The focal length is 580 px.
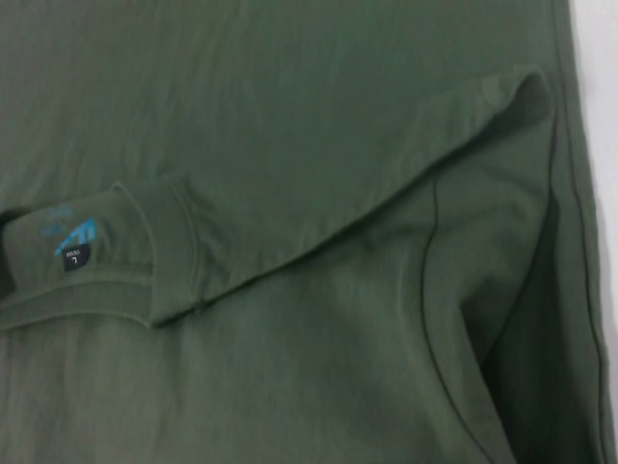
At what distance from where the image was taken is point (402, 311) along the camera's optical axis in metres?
0.226

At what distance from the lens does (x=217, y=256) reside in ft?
0.972

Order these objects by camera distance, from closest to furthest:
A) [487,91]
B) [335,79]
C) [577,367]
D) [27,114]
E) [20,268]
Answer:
[577,367], [487,91], [335,79], [20,268], [27,114]

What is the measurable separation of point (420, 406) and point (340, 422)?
35mm

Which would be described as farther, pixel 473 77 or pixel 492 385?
pixel 473 77

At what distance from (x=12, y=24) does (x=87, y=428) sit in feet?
1.212

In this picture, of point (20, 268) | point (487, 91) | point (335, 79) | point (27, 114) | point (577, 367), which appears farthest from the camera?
point (27, 114)

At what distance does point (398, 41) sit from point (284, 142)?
0.254 feet

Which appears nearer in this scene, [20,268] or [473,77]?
[473,77]

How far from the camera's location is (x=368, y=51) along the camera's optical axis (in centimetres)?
30.6

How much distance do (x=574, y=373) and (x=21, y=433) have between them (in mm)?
275

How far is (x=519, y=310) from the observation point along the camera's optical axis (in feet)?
0.726

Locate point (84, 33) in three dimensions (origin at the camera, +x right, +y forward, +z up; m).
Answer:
(-0.171, 0.439, 0.149)

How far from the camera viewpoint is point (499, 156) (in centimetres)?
24.3

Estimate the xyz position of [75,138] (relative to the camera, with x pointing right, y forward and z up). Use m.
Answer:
(-0.159, 0.394, 0.063)

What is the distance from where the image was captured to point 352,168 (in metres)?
0.278

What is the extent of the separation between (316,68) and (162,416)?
0.194 m

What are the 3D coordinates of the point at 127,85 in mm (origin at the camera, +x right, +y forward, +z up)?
(-123, 390, 98)

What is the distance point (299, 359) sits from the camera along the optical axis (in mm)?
253

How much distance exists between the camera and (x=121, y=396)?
29.3 cm

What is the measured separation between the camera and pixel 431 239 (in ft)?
0.784

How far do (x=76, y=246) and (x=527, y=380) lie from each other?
262 mm

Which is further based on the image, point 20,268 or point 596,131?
point 20,268
